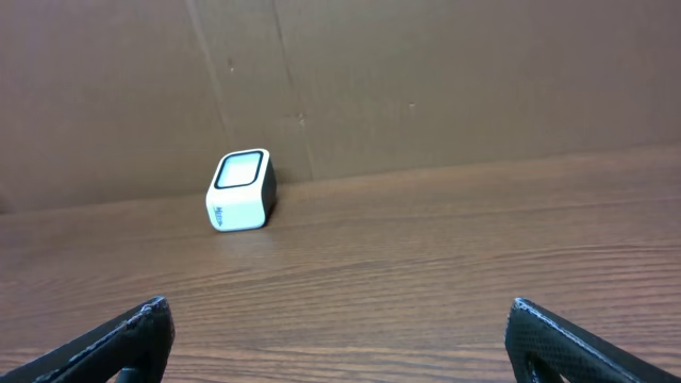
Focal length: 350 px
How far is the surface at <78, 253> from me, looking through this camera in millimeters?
559
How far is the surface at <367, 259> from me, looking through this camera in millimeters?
412
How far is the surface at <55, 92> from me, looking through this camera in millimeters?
664
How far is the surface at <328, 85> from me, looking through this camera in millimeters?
577
